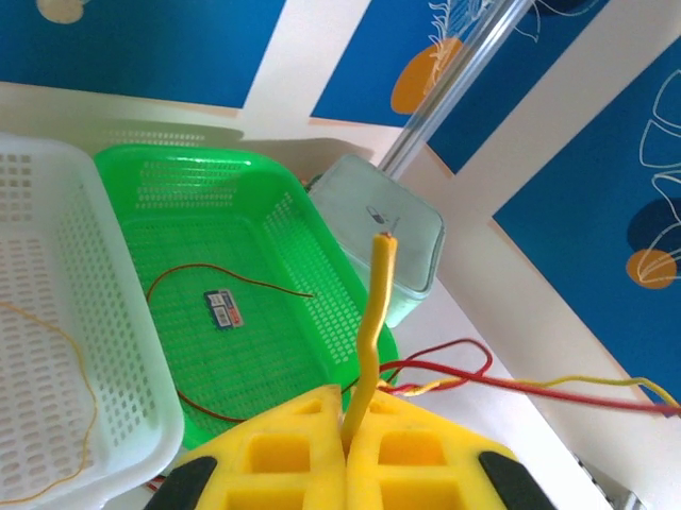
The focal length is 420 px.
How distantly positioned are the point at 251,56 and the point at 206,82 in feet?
0.22

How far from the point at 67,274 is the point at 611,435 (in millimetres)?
826

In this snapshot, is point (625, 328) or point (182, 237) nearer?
point (182, 237)

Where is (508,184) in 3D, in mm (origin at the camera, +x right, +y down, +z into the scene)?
(303, -127, 757)

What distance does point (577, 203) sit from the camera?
0.68 meters

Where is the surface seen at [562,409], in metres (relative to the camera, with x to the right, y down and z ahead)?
(0.395, 0.277, 0.740)

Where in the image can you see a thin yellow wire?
(367, 320)

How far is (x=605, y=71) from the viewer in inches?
24.77

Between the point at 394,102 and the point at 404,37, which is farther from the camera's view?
the point at 394,102

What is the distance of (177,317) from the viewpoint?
1.561 ft

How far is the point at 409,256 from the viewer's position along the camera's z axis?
0.64 m

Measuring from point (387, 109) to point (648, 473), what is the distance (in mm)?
747

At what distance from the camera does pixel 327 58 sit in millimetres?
605

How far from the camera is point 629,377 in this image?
0.66 metres

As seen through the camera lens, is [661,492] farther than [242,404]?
Yes

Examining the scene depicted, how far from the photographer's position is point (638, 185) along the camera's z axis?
62.0 centimetres

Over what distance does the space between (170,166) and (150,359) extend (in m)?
0.27

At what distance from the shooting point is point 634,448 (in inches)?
26.31
